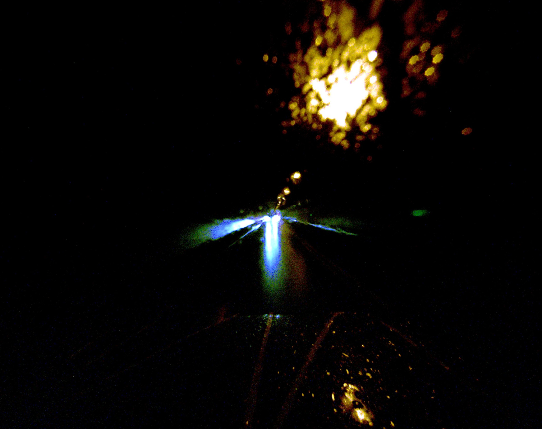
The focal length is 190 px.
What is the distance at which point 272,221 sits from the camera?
40.0m

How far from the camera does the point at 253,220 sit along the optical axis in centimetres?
3330

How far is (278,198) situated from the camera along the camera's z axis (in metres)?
38.8

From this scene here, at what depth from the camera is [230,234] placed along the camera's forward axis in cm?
1468

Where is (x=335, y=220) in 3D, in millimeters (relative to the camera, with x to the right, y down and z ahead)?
(6927, 446, 20643)

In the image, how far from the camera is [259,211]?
49.1 m

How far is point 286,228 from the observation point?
23.2 m

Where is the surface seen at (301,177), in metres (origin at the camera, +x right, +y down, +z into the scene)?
(2.56, -3.45, 16.67)

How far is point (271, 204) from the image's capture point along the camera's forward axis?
217ft

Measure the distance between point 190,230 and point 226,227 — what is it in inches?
237

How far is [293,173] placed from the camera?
50.0 ft

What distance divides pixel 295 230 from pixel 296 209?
34879mm

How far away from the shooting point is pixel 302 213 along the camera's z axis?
4504cm

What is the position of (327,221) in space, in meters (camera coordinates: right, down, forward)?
(6.97, 0.65, 24.02)
